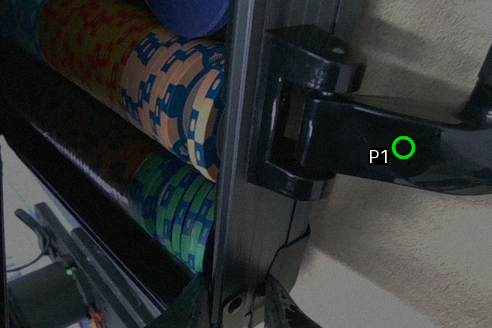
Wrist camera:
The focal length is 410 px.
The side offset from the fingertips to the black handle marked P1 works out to 3.6 cm to the right.
